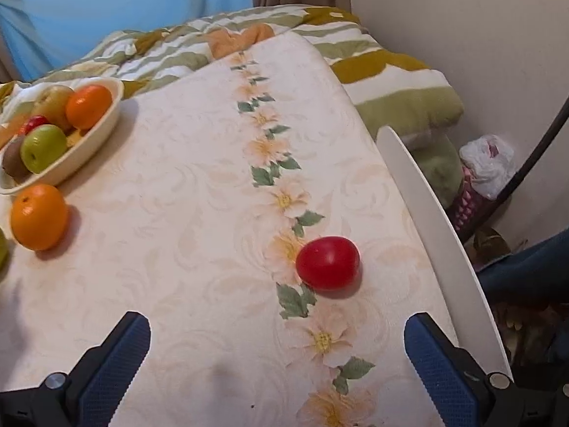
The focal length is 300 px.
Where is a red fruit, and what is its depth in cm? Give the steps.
Position in the image: (328, 262)
Edge pixels: (296, 263), (359, 263)
Size in the image = 359 - 296 = 63 px
Physical size ~ 3.5 cm
Depth = focal length * physical size / size in the image = 300 * 3.5 / 63 = 16.7 cm
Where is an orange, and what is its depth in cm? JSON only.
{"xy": [39, 213], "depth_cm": 18.4}
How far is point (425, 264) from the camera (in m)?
0.156
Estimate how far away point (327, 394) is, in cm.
13.3
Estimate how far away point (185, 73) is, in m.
0.636
